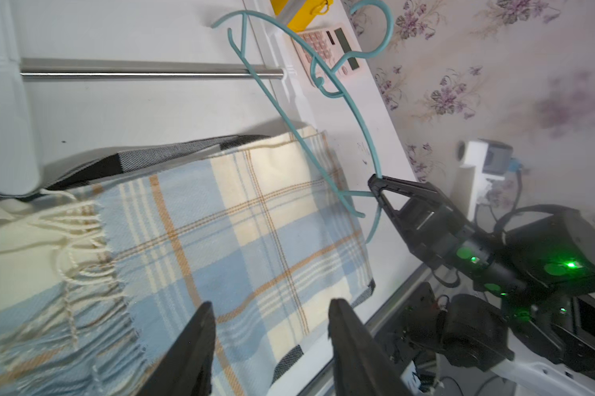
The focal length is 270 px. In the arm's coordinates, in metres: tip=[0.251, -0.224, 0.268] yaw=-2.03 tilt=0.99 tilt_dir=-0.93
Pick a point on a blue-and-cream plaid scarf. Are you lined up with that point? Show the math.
Blue-and-cream plaid scarf: pixel (230, 222)
Going straight down, the gripper lands at: (147, 287)
Gap right in the picture: about 0.086 m
Gap up in the picture: about 0.068 m
Picture right, in the arm's axes = (cos(yaw), sin(yaw)) = (cos(-2.03), sin(-2.03)) = (-0.443, -0.896)
Picture up, in the arm's axes = (-sin(yaw), cos(yaw)) = (0.896, -0.443)
Move = gap right * picture right + gap up * picture up = 0.086 * (-0.443, -0.896) + 0.068 * (0.896, -0.443) = (0.023, -0.107) m
New position = tip + move = (0.251, -0.224) + (0.023, -0.107) = (0.274, -0.331) m
Length of the move = sqrt(0.023^2 + (-0.107)^2) = 0.109 m
Lined up (within 0.02 m)? 0.109 >= 0.02, so no
